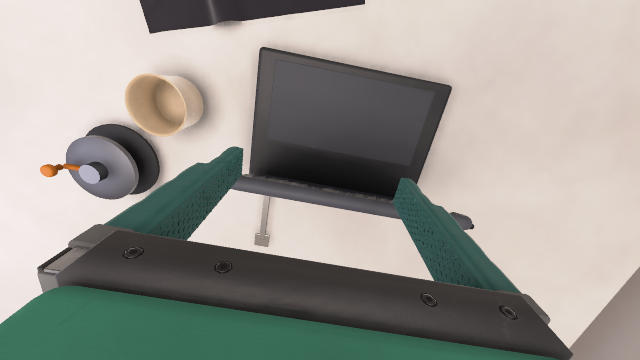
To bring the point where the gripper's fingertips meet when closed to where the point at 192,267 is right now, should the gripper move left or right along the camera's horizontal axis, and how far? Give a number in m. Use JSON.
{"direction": "left", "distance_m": 0.035}

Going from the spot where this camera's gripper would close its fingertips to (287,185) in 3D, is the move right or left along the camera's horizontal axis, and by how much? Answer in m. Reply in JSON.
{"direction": "left", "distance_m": 0.034}

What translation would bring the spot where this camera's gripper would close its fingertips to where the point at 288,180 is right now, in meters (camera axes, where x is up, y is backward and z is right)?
(-0.004, -0.209, -0.053)

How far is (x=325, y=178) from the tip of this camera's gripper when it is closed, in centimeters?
29.8

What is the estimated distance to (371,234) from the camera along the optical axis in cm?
58.2

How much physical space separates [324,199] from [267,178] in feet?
0.477

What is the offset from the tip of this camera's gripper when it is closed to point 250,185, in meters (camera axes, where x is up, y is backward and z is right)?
(-0.009, -0.046, -0.071)

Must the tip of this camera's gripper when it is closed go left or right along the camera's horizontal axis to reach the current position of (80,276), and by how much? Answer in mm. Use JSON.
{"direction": "left", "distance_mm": 56}

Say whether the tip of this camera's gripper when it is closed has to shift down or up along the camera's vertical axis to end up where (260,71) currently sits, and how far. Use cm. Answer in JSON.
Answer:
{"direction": "up", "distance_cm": 18.3}

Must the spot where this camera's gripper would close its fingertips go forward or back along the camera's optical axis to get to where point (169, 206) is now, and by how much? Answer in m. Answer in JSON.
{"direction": "back", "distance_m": 0.099}

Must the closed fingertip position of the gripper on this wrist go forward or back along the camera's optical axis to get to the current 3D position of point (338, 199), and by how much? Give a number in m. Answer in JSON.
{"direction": "forward", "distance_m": 0.051}

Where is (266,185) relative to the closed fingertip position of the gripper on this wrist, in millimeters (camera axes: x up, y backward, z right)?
(-9, -47, -55)

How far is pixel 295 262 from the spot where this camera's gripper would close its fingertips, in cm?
13.5

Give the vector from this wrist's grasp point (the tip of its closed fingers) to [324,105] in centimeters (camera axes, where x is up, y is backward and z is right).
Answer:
(13.0, -24.1, 0.7)

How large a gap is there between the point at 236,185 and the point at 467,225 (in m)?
0.244

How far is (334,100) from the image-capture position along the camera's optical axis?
445 mm

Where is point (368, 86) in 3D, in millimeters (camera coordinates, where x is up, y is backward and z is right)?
(161, -435, 84)

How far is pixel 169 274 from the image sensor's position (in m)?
0.064

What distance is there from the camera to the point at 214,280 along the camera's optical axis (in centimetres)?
6.4

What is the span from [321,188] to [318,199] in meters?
0.117
